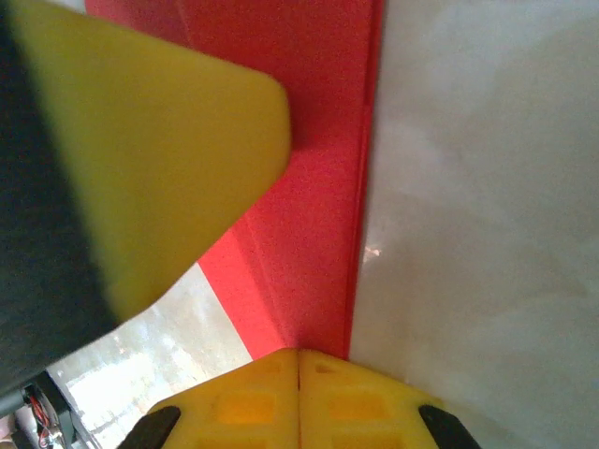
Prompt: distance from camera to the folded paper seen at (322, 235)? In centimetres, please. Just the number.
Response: 7.3

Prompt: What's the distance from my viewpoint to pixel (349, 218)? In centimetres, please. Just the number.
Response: 6.9

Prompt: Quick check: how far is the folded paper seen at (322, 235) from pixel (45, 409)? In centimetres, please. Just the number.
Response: 42.0

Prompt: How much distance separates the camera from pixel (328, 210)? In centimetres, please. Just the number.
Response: 7.0

